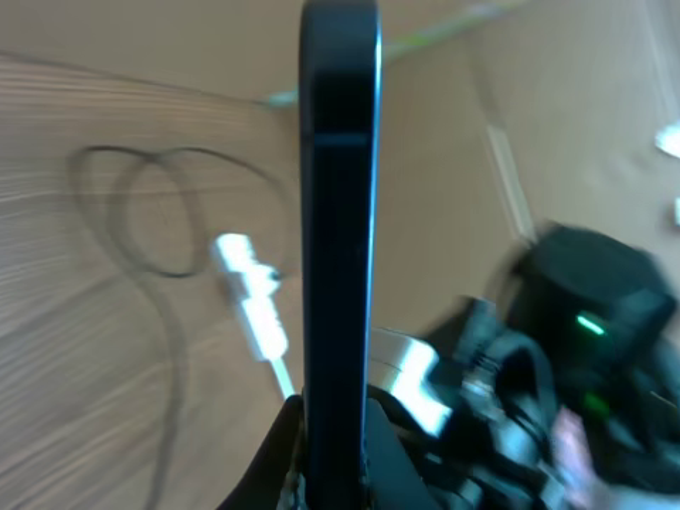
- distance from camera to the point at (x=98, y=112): 22.8 inches
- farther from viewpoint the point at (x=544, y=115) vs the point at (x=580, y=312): the point at (x=544, y=115)
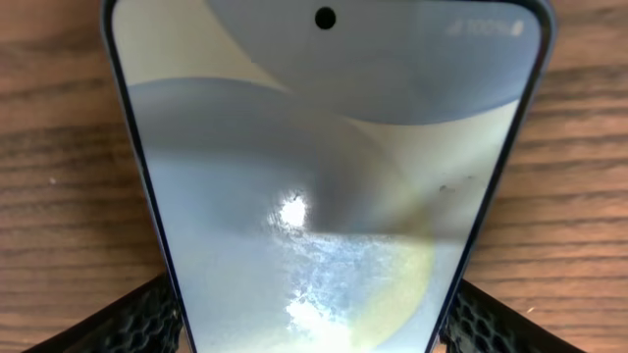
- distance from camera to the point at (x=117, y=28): 2.1 inches
